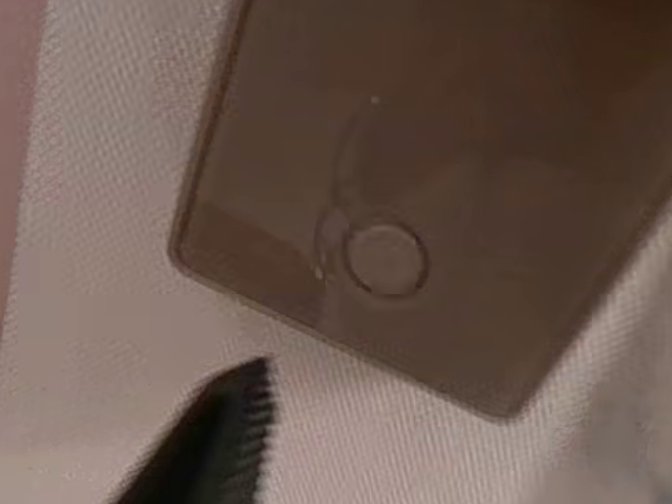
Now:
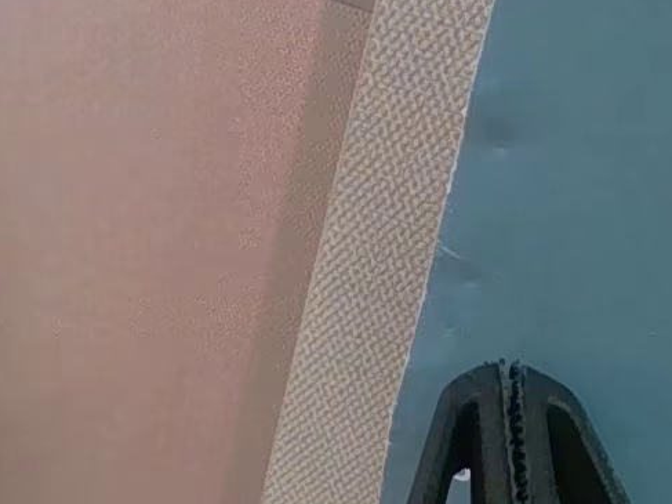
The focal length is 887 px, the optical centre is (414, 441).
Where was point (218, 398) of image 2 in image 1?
[23, 19]
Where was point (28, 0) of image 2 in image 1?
out of view
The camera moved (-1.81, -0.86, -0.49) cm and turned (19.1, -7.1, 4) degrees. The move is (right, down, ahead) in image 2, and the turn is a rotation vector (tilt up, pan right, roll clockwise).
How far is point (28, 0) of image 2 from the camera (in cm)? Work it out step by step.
In image 1: out of view, so can't triangulate
Estimated depth ≈ 26.1 cm
